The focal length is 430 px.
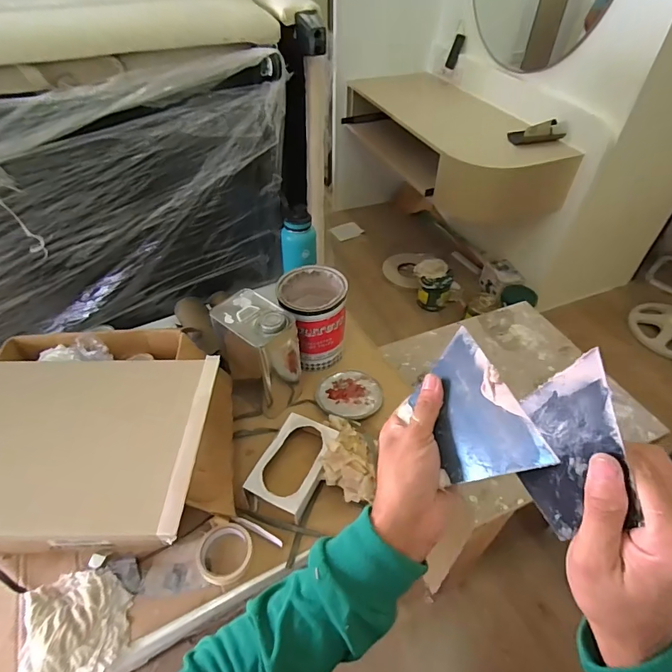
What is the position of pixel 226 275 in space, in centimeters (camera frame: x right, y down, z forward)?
(-31.0, -17.1, 120.0)

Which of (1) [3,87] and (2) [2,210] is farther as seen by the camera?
(2) [2,210]

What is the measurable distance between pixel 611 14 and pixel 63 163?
6.345 feet

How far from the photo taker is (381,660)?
1252 mm

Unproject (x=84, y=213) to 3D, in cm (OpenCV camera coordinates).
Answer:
(-53.0, -25.9, 89.7)

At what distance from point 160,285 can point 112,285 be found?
11.2 centimetres

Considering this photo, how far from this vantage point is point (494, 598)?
4.650 ft

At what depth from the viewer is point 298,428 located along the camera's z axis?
0.891 metres

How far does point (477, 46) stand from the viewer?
2.225 m

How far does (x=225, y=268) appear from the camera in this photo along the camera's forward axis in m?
1.175

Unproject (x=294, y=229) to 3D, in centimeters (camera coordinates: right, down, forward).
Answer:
(-10.4, -26.5, 106.2)

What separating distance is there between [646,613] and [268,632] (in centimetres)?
26.2

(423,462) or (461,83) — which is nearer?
(423,462)

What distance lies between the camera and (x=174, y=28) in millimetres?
786

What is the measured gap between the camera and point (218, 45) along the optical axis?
2.715 ft

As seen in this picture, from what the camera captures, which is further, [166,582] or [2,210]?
[2,210]

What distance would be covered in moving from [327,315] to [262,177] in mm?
377

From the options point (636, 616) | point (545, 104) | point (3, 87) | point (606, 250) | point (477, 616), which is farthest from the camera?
point (606, 250)

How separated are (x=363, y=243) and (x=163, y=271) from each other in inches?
73.39

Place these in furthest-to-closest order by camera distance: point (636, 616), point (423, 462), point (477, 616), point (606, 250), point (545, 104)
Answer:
1. point (606, 250)
2. point (545, 104)
3. point (477, 616)
4. point (423, 462)
5. point (636, 616)

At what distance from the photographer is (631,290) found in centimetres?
223.1

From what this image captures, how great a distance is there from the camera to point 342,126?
8.736ft

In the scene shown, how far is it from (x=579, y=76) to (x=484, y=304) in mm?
1010
